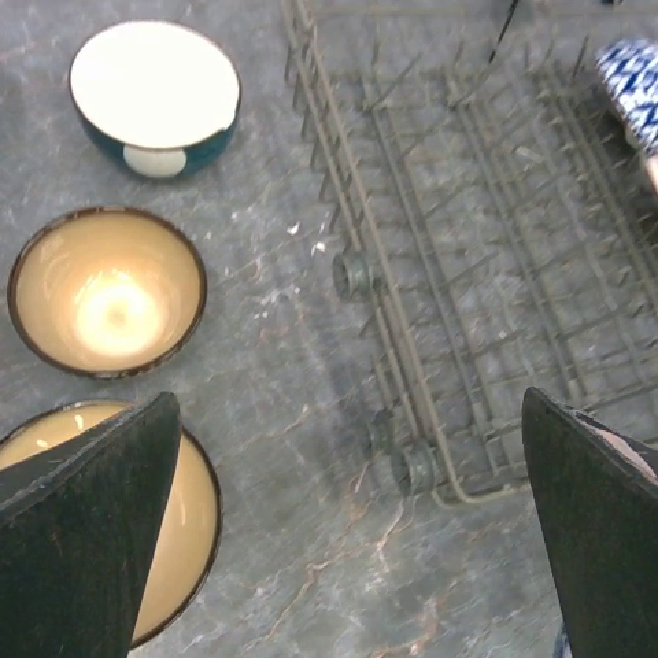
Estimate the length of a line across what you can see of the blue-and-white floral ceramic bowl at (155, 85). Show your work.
Physical size ≈ 11.0 cm
Edge pixels: (73, 100), (240, 100)
Apparent size = 240 − 73 = 167 px
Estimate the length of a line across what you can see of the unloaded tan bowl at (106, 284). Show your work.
Physical size ≈ 11.1 cm
Edge pixels: (8, 292), (206, 292)
Apparent size = 206 − 8 = 198 px
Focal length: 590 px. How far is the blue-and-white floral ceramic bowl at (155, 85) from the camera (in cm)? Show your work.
Depth = focal length × physical size / apparent size = 590 × 11.0 / 167 = 38.9 cm
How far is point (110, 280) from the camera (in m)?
0.398
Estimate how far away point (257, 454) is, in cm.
39.5
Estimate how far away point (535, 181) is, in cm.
53.4
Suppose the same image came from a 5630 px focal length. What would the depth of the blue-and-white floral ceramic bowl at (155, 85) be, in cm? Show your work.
Depth = focal length × physical size / apparent size = 5630 × 11.0 / 167 = 370.8 cm
